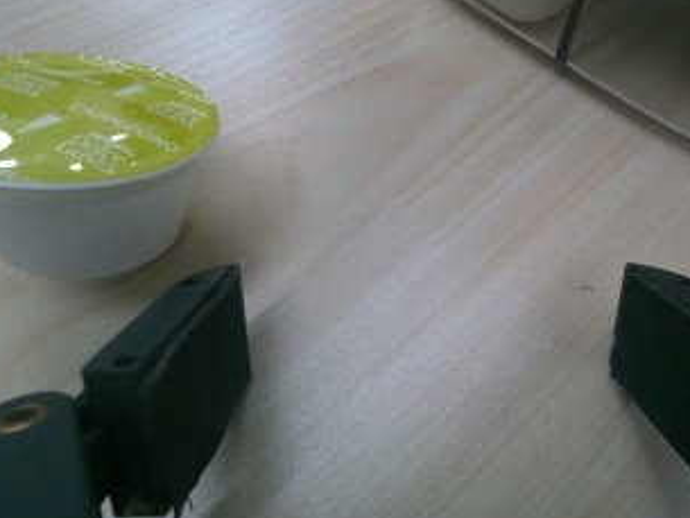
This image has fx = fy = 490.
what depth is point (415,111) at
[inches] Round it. 6 in.
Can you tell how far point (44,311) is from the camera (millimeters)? 119 mm.
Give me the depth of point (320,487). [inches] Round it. 4 in.
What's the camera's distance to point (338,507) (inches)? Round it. 4 in.
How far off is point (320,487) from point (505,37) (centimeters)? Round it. 14 cm.
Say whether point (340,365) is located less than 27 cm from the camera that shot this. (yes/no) Yes.
